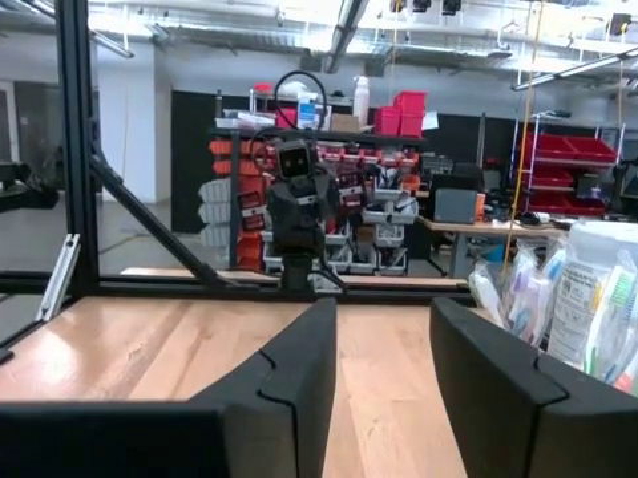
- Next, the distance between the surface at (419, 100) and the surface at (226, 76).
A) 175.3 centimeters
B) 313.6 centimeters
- B
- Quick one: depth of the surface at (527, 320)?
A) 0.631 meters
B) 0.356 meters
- B
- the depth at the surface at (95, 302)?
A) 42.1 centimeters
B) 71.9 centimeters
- B
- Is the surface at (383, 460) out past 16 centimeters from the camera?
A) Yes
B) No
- A
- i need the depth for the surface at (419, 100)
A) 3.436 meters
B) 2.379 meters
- B
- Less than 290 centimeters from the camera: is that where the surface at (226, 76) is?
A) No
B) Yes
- A
